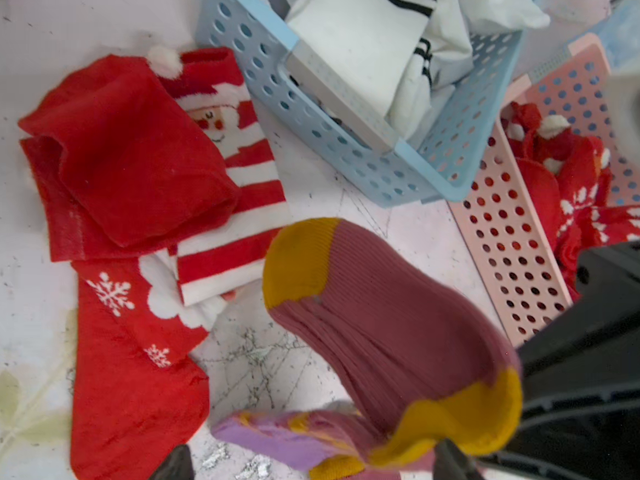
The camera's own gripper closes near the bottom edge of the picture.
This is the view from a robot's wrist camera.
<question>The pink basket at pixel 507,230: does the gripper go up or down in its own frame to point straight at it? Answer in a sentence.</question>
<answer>For pointing at the pink basket at pixel 507,230, the required vertical shift in gripper coordinates is down.</answer>
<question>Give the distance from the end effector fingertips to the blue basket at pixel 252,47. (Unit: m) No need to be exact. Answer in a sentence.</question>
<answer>The blue basket at pixel 252,47 lies roughly 0.22 m from the fingertips.</answer>
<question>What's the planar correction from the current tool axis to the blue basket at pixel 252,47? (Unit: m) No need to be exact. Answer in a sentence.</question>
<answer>The in-plane displacement from the gripper axis to the blue basket at pixel 252,47 amounts to 0.04 m to the left and 0.09 m up.</answer>
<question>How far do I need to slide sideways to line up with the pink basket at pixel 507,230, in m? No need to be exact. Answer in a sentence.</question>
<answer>Measured left/right from the fingertips, the pink basket at pixel 507,230 sits 0.17 m to the right.</answer>
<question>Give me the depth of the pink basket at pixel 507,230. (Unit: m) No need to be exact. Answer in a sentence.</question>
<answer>In camera coordinates, the pink basket at pixel 507,230 has a depth of 0.33 m.</answer>
